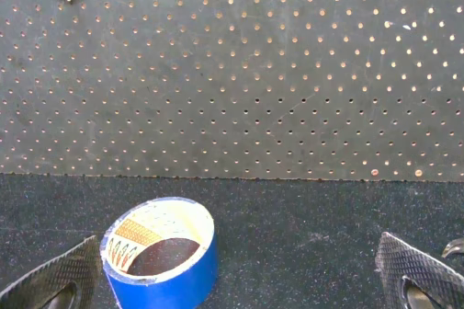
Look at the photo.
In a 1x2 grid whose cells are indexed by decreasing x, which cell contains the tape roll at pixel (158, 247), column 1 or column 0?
Column 1.
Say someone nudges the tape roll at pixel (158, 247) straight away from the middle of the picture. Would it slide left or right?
Left.
